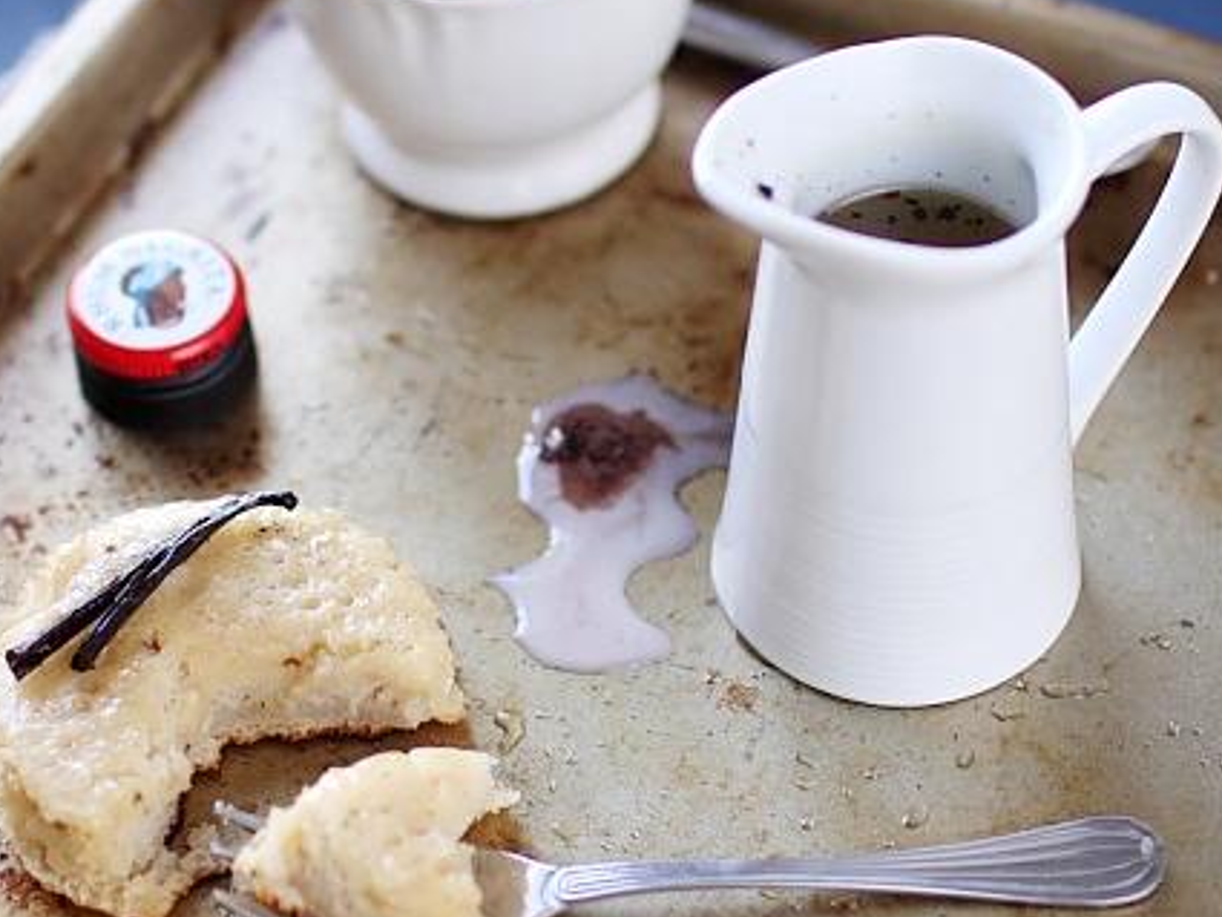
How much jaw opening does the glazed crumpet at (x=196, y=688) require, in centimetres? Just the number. 9
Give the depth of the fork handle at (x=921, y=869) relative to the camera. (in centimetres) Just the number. 62
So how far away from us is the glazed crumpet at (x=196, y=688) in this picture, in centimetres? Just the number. 64
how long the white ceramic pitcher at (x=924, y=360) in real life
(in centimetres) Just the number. 13
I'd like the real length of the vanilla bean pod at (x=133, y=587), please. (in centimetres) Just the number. 7
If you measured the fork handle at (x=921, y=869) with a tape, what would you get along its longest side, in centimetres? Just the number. 12
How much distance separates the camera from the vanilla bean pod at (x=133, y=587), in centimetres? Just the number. 64
